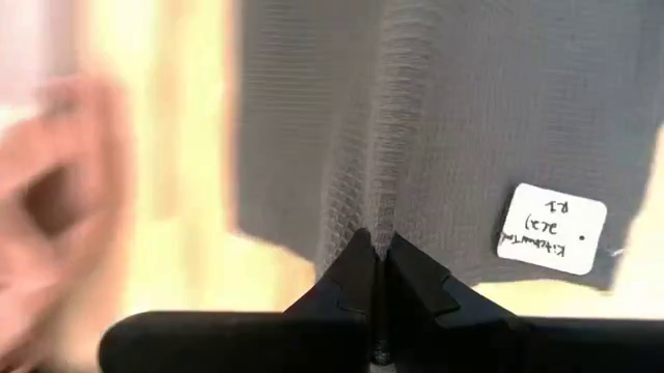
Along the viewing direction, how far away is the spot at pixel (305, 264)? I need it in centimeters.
22.3 cm
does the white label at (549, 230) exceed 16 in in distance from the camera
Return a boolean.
false
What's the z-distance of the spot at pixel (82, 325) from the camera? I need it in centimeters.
28.4 cm
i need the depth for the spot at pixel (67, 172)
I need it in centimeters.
25.1 cm
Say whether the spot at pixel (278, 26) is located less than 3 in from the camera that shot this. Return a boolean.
false
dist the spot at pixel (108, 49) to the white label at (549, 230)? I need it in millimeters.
308 mm
